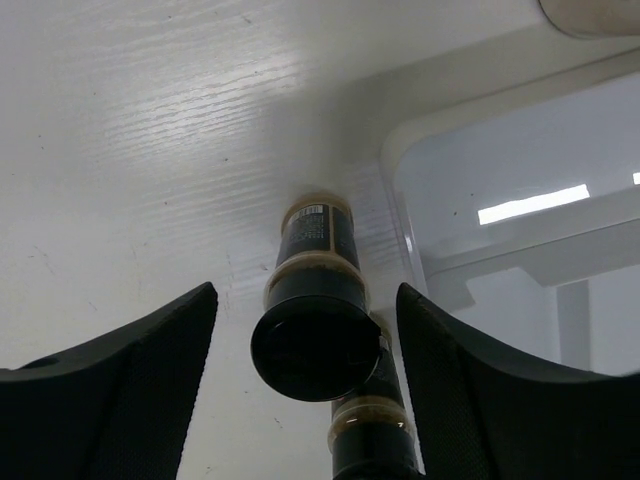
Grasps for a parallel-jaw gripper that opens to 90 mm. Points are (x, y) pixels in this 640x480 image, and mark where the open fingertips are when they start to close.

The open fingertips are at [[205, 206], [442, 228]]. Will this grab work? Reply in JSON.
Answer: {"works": false, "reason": "slips"}

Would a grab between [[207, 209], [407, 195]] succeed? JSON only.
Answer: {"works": false, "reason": "misses"}

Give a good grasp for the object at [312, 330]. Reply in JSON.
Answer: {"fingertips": [[236, 299], [402, 306]]}

